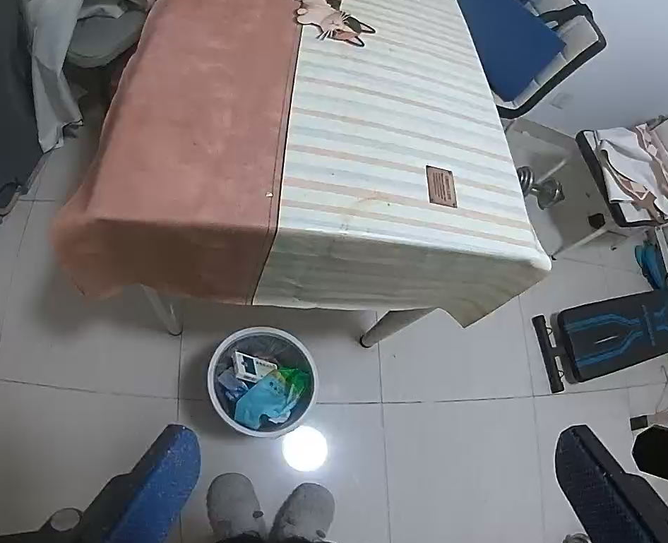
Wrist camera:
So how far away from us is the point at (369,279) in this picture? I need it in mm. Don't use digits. Six hundred ninety-six millimetres
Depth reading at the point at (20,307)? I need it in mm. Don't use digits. One thousand nineteen millimetres
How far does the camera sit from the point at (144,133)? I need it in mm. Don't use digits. Five hundred fifty-five millimetres
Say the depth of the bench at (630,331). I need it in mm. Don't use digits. One thousand four hundred fifty-nine millimetres
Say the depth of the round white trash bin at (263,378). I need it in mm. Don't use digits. Nine hundred forty-seven millimetres
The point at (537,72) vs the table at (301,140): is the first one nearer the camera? No
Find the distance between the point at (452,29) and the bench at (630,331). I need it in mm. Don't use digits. One thousand three hundred sixty-three millimetres
